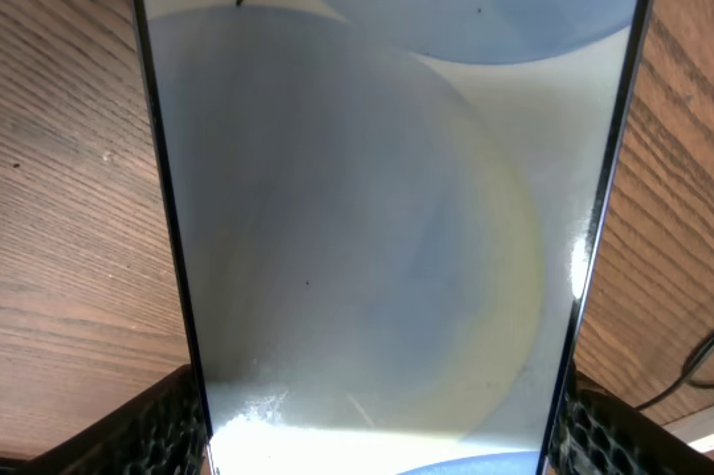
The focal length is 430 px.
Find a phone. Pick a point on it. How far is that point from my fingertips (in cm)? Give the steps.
Where the fingertips would meet: pixel (383, 390), depth: about 9.5 cm
Phone: pixel (388, 130), depth: about 6.6 cm
Forward = object depth - fingertip depth = 6.6 - 9.5 = -2.9 cm
Right of the fingertips: about 0.1 cm
Down from the fingertips: about -5.0 cm
Distance = sqrt(forward^2 + right^2 + down^2) = sqrt((-2.9)^2 + 0.1^2 + (-5.0)^2) = 5.8 cm
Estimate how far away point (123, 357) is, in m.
0.247
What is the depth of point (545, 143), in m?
0.067
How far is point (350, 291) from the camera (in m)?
0.076
